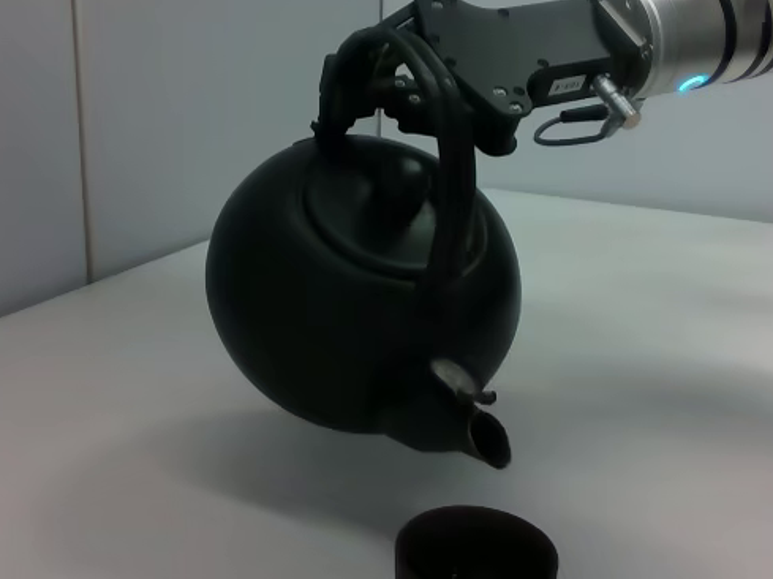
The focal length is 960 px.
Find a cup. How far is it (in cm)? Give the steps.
Location: (475, 554)
Opposite edges: (395, 541), (550, 541)
Apparent size = 550 - 395 = 155 px
Physical size ≈ 4.7 cm
Depth = focal length · physical size / apparent size = 960 · 4.7 / 155 = 29.1 cm
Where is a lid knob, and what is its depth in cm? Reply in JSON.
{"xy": [397, 181], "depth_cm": 33.9}
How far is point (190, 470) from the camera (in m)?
0.41
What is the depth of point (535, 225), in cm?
80.2
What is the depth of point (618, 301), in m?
0.62
